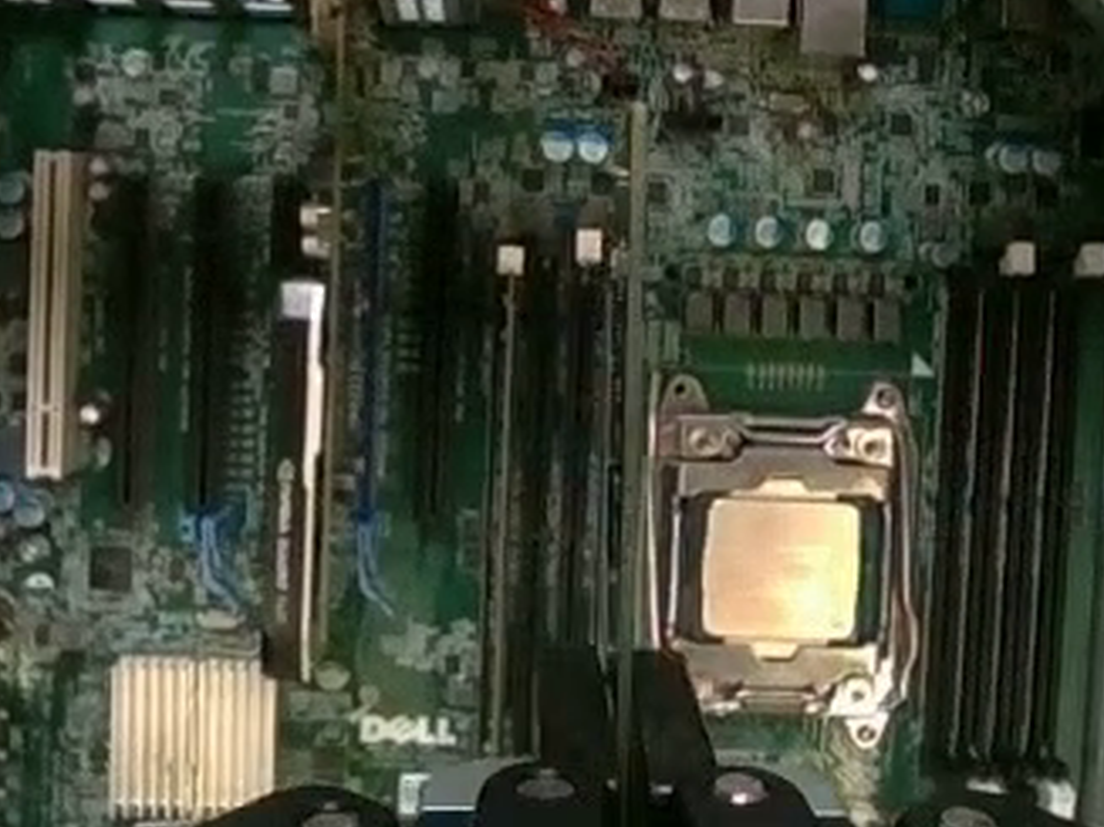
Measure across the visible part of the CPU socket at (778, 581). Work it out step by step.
Actual span ≈ 8.0 cm
Endpoints: (772, 709), (786, 419)
Apparent span = √((786 − 772)² + (709 − 419)²) = 290 px
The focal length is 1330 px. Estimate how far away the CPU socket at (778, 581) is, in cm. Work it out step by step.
Depth = focal length × actual span / apparent span = 1330 × 8.0 / 290 = 36.7 cm
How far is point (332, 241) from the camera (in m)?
0.29
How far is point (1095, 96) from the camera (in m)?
0.37
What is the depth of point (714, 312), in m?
0.36
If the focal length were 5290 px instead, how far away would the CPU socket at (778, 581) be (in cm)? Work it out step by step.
Depth = focal length × actual span / apparent span = 5290 × 8.0 / 290 = 145.9 cm
